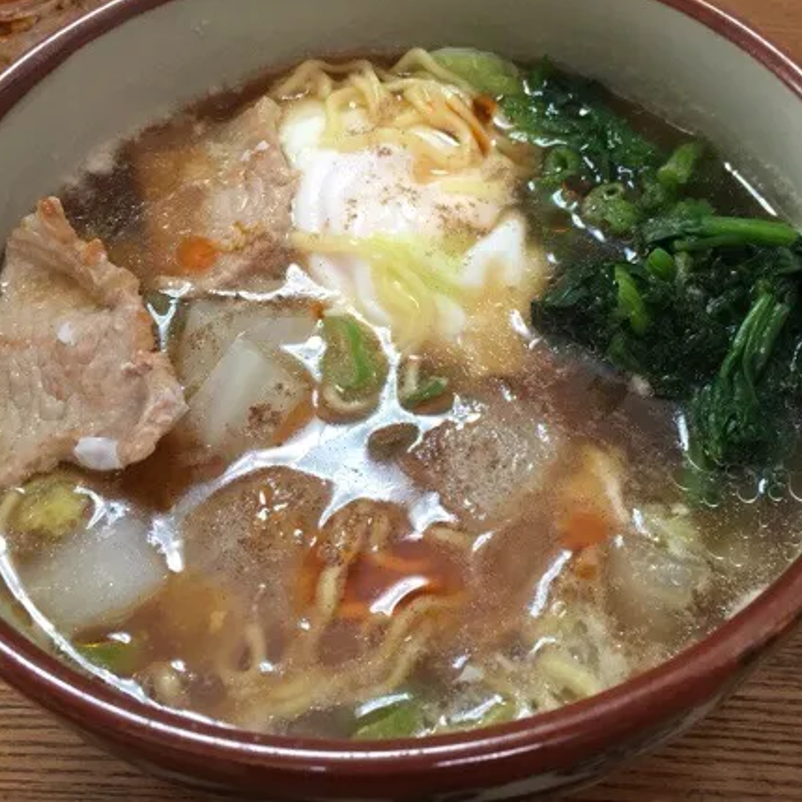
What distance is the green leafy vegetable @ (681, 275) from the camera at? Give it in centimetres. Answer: 33.3
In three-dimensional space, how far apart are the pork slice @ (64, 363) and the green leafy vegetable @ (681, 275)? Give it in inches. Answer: 4.7
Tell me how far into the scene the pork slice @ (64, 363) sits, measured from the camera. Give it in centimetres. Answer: 32.5
